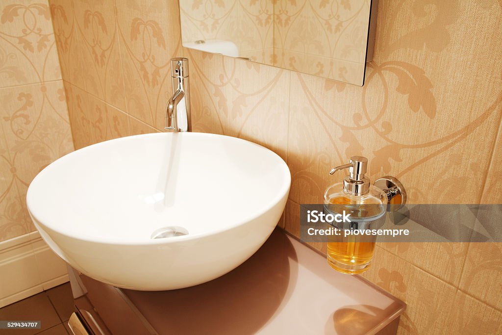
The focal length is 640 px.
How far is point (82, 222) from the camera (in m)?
1.040
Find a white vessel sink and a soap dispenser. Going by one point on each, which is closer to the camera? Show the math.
White vessel sink: pixel (157, 203), depth ≈ 115.7 cm
Soap dispenser: pixel (360, 214), depth ≈ 86.7 cm
Depths: 86.7 < 115.7
Closer: soap dispenser
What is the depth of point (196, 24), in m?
1.205
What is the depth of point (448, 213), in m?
0.880
